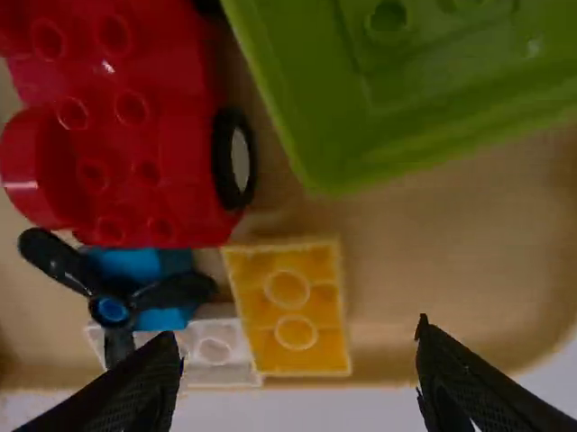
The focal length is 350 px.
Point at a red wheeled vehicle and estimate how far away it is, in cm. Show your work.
Location: (171, 162)
Edges: (6, 124), (244, 124)
Span in the image = 244 - 6 = 238 px
Actual span ~ 6.0 cm
Depth = focal length * actual span / span in the image = 350 * 6.0 / 238 = 8.8 cm
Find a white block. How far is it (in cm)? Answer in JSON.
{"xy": [216, 346], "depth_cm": 12.9}
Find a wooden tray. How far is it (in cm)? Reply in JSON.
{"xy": [451, 243], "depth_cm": 11.2}
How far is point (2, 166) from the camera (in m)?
0.086
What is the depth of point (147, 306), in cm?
10.7
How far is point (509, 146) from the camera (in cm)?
9.7
